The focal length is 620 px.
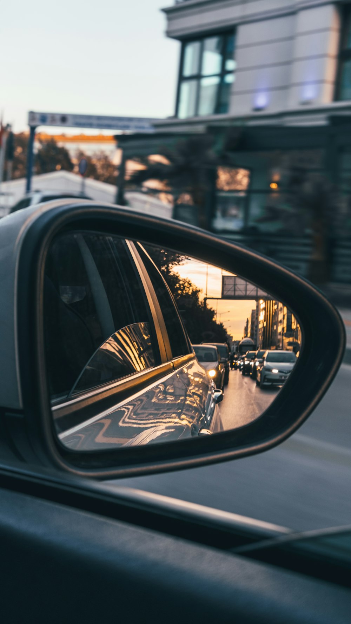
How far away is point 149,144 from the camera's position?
69.9ft

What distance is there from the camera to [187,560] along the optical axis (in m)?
1.14

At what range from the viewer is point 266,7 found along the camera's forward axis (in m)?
18.1

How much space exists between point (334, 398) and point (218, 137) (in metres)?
16.2

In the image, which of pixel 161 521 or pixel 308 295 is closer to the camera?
pixel 161 521

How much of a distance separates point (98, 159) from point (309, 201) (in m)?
50.8

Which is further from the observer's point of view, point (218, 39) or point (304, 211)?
point (218, 39)

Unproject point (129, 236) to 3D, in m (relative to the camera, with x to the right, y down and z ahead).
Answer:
(-0.12, -0.20, 1.63)

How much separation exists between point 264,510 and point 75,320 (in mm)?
948

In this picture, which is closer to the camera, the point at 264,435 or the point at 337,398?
the point at 264,435

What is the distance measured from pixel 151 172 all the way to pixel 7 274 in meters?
18.1

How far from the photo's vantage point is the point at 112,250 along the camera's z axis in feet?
5.40

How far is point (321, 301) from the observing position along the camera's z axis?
1.82m

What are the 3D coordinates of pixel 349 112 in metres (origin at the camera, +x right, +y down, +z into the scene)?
(4.37, -5.02, 15.72)

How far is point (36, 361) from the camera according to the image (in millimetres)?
1262

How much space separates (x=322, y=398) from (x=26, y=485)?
35.5 inches

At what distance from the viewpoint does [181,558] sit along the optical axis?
1145 millimetres

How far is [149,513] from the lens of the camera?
4.02ft

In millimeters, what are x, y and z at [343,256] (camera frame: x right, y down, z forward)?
(4179, -1368, 15516)

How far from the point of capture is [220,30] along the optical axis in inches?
778

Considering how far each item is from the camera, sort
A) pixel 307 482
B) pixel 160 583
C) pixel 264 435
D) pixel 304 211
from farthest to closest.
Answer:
pixel 304 211, pixel 307 482, pixel 264 435, pixel 160 583

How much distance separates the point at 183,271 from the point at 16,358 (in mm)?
487

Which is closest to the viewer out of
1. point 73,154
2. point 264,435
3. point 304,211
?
point 264,435
